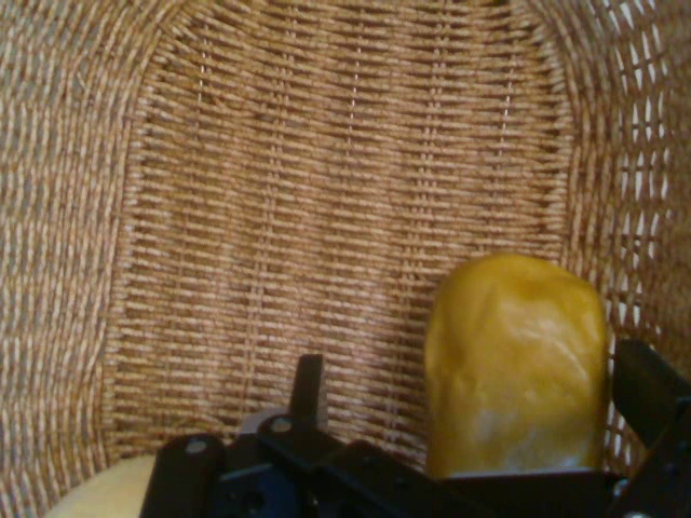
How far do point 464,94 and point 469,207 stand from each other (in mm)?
43

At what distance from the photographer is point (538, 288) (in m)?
0.18

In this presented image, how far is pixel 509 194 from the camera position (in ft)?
0.80

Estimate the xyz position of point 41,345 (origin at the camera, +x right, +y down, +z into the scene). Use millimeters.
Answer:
(-112, 32, 243)

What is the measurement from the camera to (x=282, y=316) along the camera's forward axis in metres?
0.25

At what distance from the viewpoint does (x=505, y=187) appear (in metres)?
0.24

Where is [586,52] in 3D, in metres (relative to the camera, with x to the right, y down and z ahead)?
(0.086, -0.074, 0.236)

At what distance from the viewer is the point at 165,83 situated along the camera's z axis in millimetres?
257

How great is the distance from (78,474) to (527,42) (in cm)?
23.3

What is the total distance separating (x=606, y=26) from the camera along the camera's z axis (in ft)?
0.75

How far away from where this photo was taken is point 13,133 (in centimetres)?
23.5

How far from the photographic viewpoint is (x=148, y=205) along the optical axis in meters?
0.26

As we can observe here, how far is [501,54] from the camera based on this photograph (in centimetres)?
24.4

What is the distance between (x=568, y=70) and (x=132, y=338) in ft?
0.63

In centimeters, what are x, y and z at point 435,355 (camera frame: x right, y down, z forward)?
(2.6, 2.8, 18.9)

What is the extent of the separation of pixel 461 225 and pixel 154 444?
0.15 meters

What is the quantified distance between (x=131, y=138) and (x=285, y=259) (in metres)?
0.08

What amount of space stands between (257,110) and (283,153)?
2.0 centimetres
